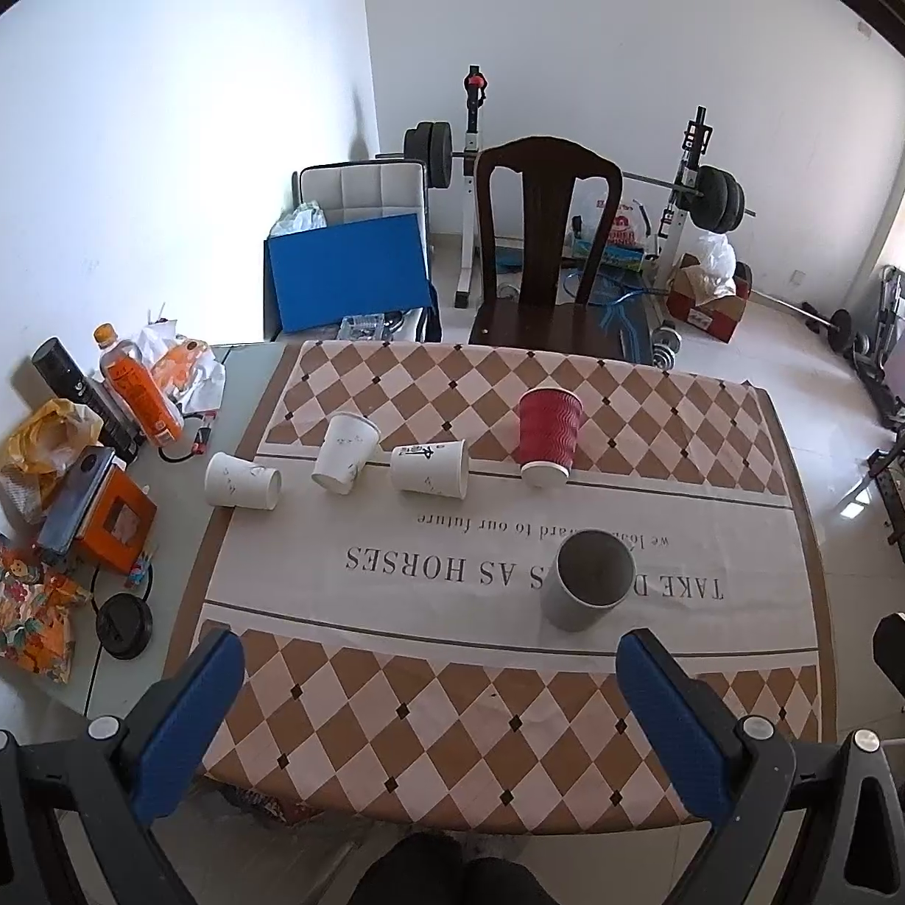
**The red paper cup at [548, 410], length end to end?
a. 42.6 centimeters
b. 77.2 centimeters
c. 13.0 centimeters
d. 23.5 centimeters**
c.

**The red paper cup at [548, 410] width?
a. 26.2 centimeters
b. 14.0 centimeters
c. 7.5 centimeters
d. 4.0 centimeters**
c.

